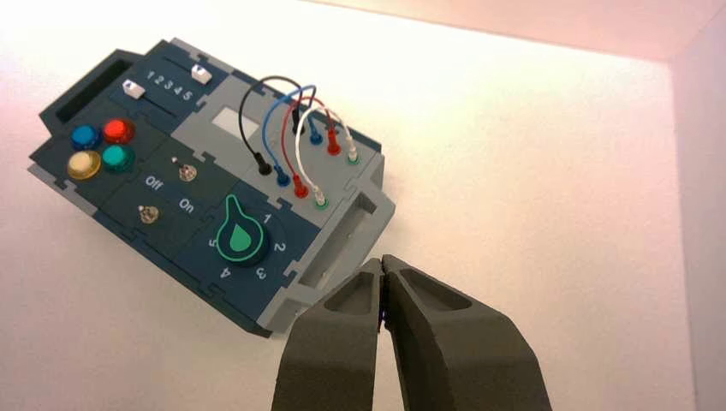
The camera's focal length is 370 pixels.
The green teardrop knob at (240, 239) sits 31.6 cm from the camera.
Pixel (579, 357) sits 37.1 cm from the camera.
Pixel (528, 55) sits 53.1 cm from the camera.
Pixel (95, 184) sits 36.3 cm from the camera.
